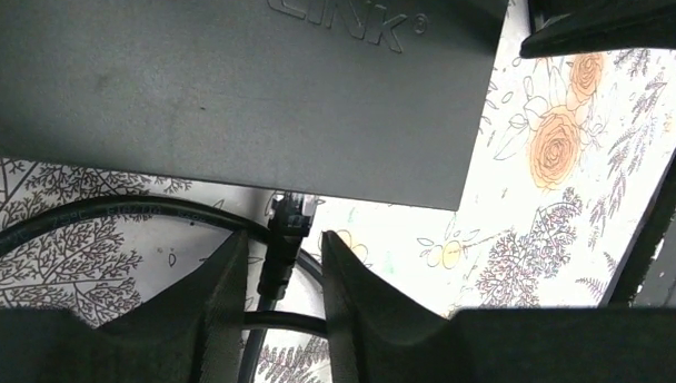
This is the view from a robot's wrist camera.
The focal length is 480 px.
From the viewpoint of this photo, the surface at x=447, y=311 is 0.219 m away.
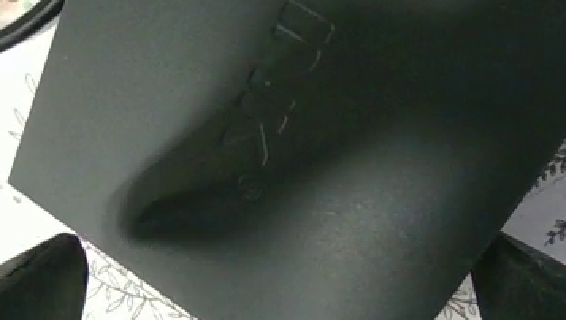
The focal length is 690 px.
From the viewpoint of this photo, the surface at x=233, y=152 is 0.140 m away.
